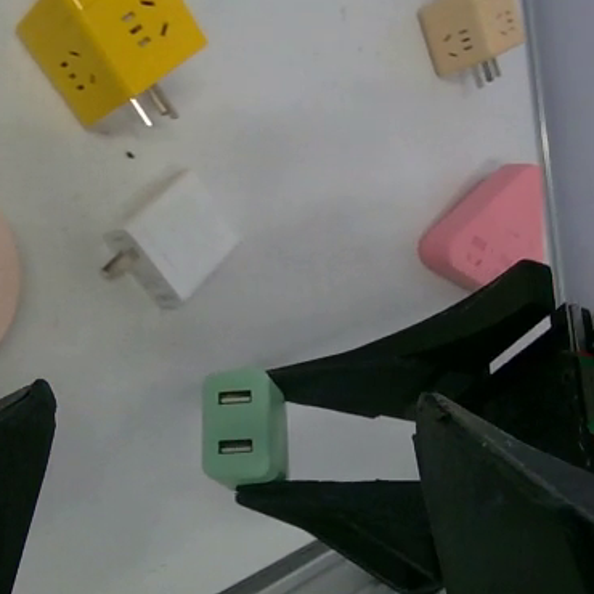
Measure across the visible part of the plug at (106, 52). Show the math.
Real span ≈ 7.8 cm
Opposite edges: (53, 86), (184, 5)
Apparent span = √((184 − 53)² + (86 − 5)²) = 154 px
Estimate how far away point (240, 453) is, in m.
0.22
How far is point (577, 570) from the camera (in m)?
0.07
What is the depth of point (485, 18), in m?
0.48
